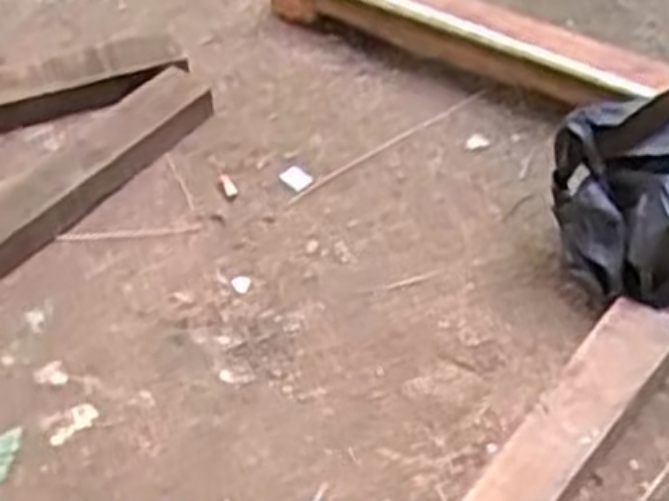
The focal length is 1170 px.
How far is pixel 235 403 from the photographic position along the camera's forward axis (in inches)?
37.17

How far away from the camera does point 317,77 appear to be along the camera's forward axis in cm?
125.9

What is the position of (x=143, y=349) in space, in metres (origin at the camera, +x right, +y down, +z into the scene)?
(-0.162, 0.084, 0.987)

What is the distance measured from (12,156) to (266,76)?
28.1 centimetres

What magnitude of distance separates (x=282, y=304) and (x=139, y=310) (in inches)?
4.95

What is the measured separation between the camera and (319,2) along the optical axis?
1.292 metres

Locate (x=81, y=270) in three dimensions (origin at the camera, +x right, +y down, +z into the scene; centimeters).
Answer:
(-23.3, 1.8, 106.6)

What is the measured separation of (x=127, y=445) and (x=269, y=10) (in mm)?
630

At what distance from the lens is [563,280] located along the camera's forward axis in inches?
40.42

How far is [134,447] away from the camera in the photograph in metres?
0.911

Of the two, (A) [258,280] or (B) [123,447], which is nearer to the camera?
(B) [123,447]

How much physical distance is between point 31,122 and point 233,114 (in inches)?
8.24

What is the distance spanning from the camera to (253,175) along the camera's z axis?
3.794 ft

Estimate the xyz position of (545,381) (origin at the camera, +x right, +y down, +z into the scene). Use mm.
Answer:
(167, 104, 932)

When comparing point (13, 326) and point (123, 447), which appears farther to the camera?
point (13, 326)

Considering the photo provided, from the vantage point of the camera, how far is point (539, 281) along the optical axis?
1031mm

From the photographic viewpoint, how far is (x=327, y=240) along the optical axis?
1.079 meters

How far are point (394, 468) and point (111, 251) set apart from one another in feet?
1.166

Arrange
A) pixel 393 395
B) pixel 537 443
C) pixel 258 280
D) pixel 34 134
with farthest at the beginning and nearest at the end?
pixel 34 134
pixel 258 280
pixel 393 395
pixel 537 443

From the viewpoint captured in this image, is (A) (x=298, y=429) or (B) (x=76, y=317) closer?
(A) (x=298, y=429)

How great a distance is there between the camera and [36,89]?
1.198 metres

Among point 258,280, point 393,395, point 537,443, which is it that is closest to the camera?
point 537,443

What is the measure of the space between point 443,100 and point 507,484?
19.63 inches
